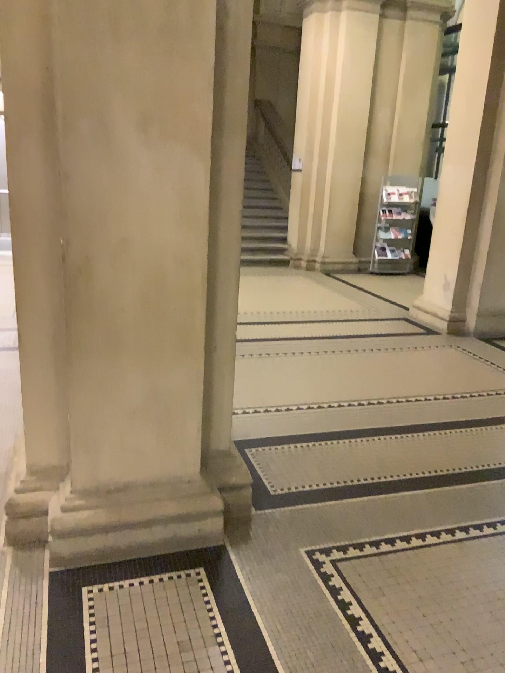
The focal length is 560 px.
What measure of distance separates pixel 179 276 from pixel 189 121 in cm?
57

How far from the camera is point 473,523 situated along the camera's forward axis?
269 centimetres

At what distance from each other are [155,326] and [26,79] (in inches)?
39.2

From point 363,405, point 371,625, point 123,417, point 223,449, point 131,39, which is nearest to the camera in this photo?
point 131,39

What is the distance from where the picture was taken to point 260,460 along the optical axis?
3199mm

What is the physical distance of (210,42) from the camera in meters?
2.08

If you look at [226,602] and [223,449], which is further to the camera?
[223,449]

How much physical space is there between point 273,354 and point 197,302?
2.81m

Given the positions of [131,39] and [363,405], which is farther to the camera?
[363,405]

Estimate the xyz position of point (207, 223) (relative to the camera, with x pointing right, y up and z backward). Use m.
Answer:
(-0.18, 0.44, -2.31)

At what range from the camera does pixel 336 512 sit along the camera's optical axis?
2721mm

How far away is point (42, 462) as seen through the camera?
7.87 ft

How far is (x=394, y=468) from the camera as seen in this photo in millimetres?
3191

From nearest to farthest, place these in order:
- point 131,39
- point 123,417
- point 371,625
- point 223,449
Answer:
point 131,39 < point 371,625 < point 123,417 < point 223,449

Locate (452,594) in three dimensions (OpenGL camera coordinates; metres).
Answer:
(0.80, -1.06, -2.23)

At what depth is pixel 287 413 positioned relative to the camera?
385 cm

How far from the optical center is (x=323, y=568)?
233 cm

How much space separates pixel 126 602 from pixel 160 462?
0.54 metres

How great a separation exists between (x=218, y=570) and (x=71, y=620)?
58cm

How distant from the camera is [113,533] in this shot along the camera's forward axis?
231cm

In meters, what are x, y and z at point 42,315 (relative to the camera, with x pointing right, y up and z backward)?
(-0.83, 0.05, -2.23)

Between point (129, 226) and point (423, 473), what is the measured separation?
2.14m

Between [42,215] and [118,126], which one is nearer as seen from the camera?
[118,126]
